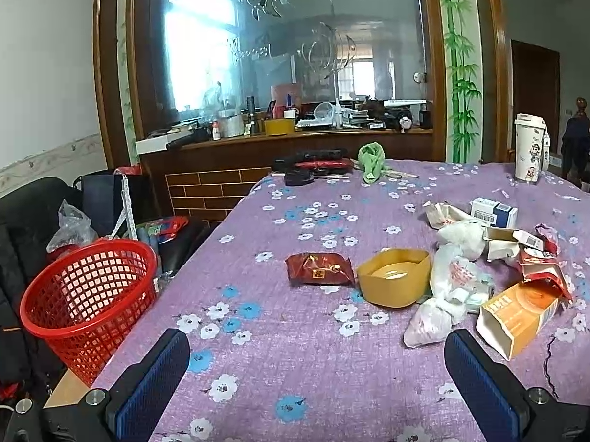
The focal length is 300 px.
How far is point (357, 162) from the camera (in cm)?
80.1
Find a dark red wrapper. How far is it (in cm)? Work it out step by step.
Pixel: (320, 269)
Opposite edges: (320, 285), (321, 252)
Size in the image = √((321 - 320)² + (285 - 252)²) = 33 px
True size ≈ 3.5 cm
Distance from the camera = focal length · true size / size in the image = 300 · 3.5 / 33 = 31.8 cm
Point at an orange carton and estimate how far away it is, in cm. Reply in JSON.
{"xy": [515, 317], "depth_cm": 21.6}
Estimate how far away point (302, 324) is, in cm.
27.3
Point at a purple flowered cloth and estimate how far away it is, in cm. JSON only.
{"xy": [320, 408], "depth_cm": 19.0}
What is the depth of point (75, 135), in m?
1.14
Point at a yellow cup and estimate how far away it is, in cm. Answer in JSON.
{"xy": [394, 276], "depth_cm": 28.6}
